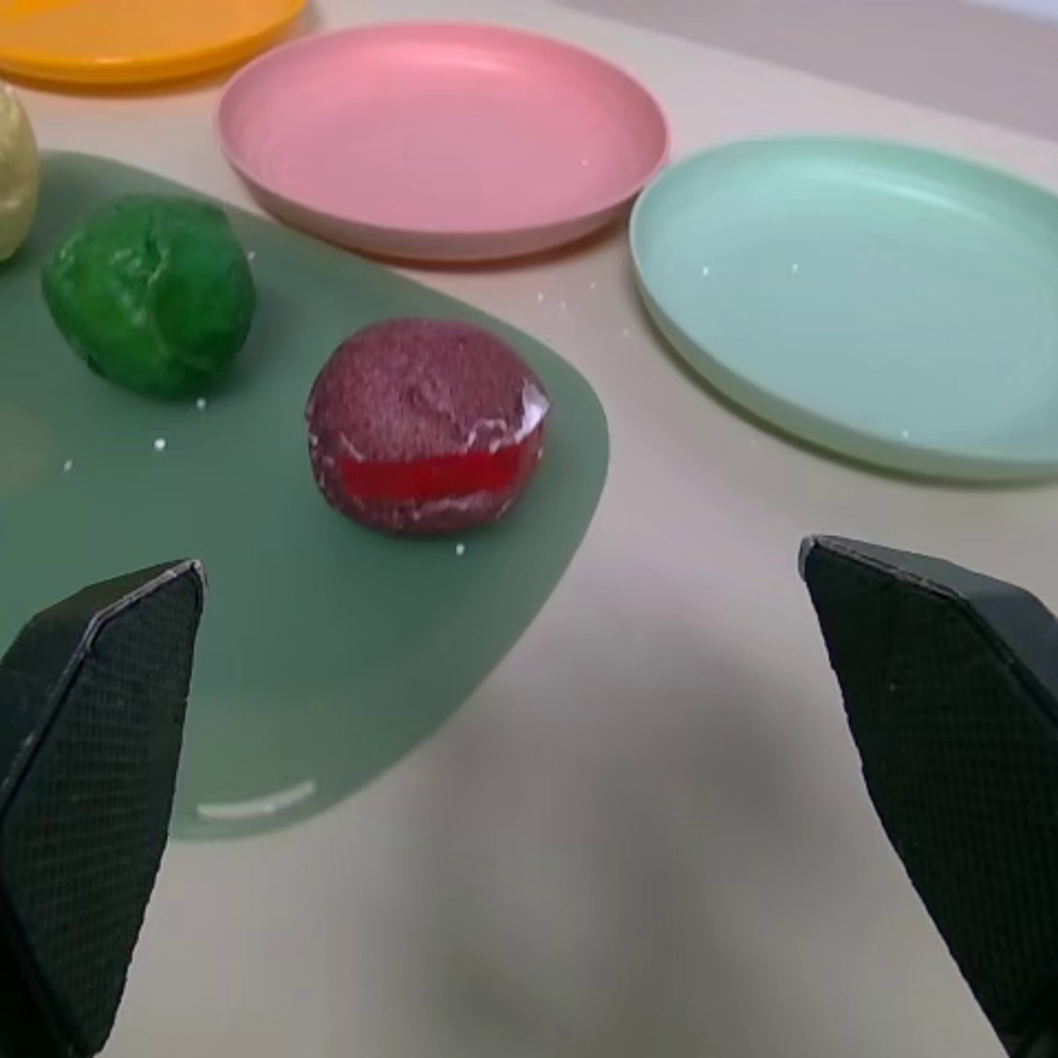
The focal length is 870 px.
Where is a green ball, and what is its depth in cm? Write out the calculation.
Position in the image: (150, 292)
Opposite edges: (99, 207), (215, 381)
Apparent span = √((215 − 99)² + (381 − 207)²) = 209 px
Actual span ≈ 5.7 cm
Distance from the camera = focal length × actual span ÷ apparent span = 870 × 5.7 ÷ 209 = 23.7 cm
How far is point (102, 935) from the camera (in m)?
0.070
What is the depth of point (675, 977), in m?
0.163
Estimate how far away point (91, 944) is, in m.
0.069
